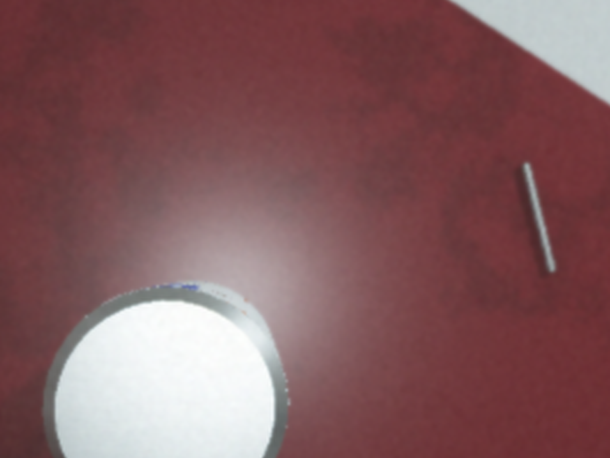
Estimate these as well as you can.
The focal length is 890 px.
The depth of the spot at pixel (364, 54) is 37.0 centimeters.
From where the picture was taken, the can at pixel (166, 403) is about 23.8 centimeters away.
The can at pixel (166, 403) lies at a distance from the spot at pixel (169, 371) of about 0.9 centimeters.
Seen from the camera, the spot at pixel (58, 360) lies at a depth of 24.0 centimeters.
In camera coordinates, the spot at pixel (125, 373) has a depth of 23.8 centimeters.
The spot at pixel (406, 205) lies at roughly 36.8 centimeters from the camera.
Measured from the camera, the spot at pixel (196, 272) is 36.2 centimeters away.
